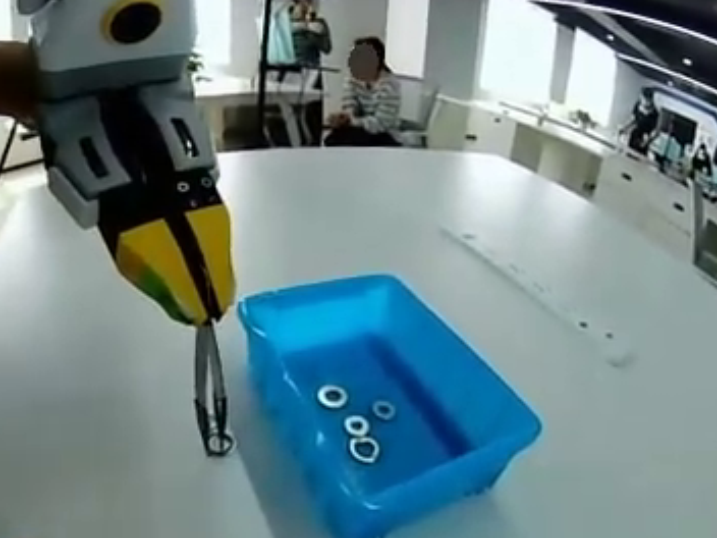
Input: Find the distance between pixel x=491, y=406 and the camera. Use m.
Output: 0.24
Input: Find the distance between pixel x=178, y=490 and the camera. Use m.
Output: 0.19
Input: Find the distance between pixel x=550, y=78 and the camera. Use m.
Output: 4.80
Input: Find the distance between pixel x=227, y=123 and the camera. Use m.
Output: 2.65
